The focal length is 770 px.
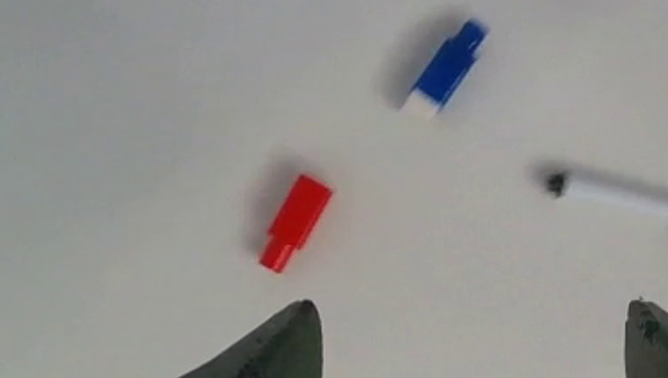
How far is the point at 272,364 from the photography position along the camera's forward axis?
0.115 meters

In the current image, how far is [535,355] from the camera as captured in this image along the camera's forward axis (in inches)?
10.69

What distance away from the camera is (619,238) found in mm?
274

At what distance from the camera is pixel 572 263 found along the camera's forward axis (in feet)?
0.896

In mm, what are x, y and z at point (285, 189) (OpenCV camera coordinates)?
(-15, 0, 274)

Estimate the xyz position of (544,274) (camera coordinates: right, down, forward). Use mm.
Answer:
(78, 31, 273)

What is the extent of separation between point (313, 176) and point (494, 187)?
0.213ft

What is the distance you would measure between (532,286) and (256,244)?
100 mm

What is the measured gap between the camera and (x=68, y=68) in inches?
10.87

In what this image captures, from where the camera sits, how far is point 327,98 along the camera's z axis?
27.6 cm

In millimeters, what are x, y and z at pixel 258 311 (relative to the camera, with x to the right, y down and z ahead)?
(-25, 43, 273)

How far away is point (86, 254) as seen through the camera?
0.273m

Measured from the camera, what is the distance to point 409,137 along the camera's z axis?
27.5cm

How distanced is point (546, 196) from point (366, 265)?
0.231ft

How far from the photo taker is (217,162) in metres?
0.275

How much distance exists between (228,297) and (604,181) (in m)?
0.142

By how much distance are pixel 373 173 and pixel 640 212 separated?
10.1 centimetres

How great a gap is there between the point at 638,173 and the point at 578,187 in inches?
1.10
